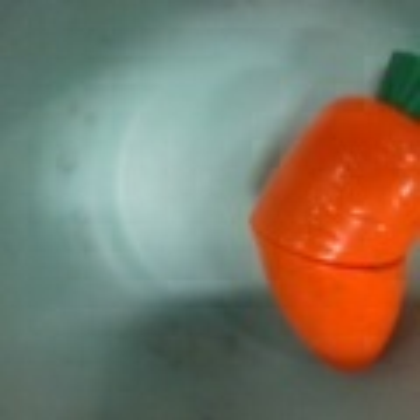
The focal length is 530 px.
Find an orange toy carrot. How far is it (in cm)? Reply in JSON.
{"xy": [337, 222], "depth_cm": 10.8}
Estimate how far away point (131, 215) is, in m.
0.138
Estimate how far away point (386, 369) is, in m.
0.134
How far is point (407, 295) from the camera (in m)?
0.139
